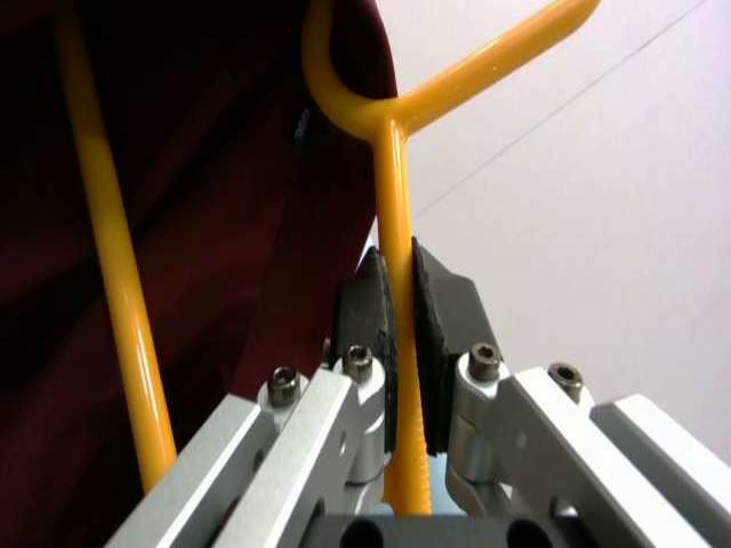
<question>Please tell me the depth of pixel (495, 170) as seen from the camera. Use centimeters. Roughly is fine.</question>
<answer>62</answer>
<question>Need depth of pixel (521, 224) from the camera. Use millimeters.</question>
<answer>595</answer>
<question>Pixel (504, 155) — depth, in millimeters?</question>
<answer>624</answer>
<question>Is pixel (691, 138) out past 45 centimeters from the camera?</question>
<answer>Yes</answer>
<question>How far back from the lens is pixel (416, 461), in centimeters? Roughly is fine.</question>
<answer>12</answer>
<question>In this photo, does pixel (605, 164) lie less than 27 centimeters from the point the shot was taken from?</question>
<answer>No</answer>
